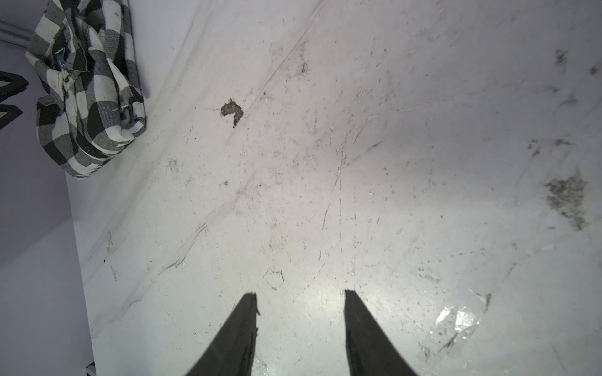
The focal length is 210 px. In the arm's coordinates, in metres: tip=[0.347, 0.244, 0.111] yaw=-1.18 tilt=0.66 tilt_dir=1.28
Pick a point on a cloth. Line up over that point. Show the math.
Cloth: pixel (80, 51)
Spot straight below the gripper: (353, 241)
Gap right in the picture ≈ -0.367 m
Gap up in the picture ≈ 0.209 m
Picture right, in the arm's axes = (cos(yaw), sin(yaw)) = (cos(-1.18), sin(-1.18)) = (0.381, -0.925)
Picture up, in the arm's axes = (-sin(yaw), cos(yaw)) = (0.925, 0.381)
Move = gap right × picture right + gap up × picture up = -0.367 × (0.381, -0.925) + 0.209 × (0.925, 0.381) = (0.053, 0.419) m
Target = tip + move = (0.347, 0.244) + (0.053, 0.419) = (0.400, 0.663) m
Distance to move = √(0.053² + 0.419²) = 0.422 m
Lined up before the move (within 0.02 m)? 0.422 ≥ 0.02, so no
